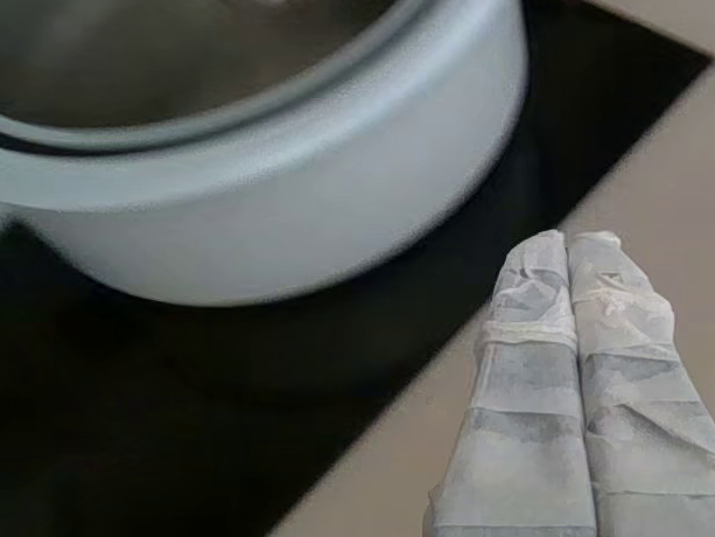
Pixel (326, 518) appears at a camera distance of thirty-five centimetres.
Pixel (268, 267) appears at a camera distance of thirty-nine centimetres.
Pixel (524, 195) appears at a camera distance of forty-three centimetres.
Pixel (456, 8) appears at a camera distance of thirty-four centimetres.
Pixel (352, 501) appears at a camera distance of thirty-five centimetres.
Pixel (34, 75) appears at a camera distance of fifty-two centimetres.
Pixel (312, 97) lies at roughly thirty-three centimetres from the camera.
The real-world distance between pixel (326, 518) and pixel (268, 267) is approximately thirteen centimetres.
